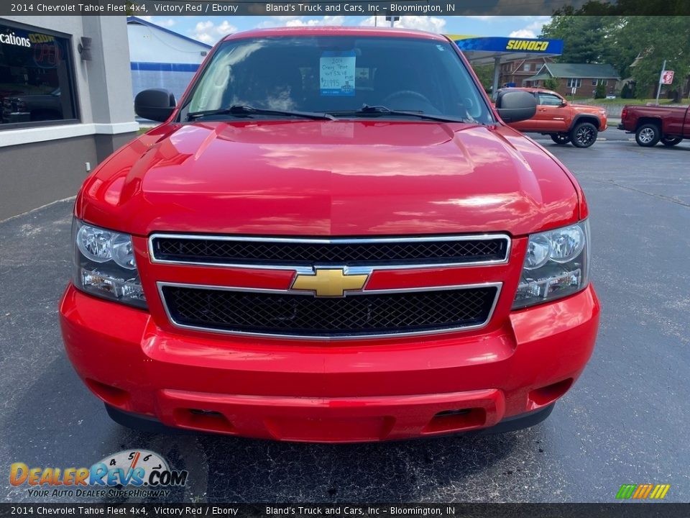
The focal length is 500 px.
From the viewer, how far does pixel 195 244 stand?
1668 millimetres

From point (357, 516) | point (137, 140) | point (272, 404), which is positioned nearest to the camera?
point (272, 404)

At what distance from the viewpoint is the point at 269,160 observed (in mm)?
1905

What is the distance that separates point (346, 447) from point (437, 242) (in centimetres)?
122

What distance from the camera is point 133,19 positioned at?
2616 cm

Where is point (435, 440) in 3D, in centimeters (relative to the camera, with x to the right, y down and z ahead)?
(44, 88, 244)

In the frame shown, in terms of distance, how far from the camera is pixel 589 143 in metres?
17.7

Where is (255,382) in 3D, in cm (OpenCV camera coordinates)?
(-30, 41, 167)

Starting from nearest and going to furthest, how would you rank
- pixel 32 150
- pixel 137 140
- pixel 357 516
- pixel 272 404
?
pixel 272 404, pixel 357 516, pixel 137 140, pixel 32 150

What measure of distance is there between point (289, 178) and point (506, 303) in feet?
2.87

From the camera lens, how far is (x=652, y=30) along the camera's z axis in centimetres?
5700

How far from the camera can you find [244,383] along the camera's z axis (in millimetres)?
1669

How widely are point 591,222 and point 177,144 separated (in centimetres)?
592

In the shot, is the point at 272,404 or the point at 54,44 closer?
the point at 272,404

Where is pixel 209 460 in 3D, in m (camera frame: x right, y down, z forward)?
(-0.62, 0.91, 2.29)

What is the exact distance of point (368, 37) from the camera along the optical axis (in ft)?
10.7

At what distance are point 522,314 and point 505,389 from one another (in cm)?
27

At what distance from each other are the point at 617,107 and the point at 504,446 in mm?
58472

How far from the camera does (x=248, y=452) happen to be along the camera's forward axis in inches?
91.9

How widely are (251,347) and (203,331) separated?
0.18 meters

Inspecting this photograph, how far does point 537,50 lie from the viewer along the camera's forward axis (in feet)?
82.1

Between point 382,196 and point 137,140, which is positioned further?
point 137,140

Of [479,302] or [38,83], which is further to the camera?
[38,83]
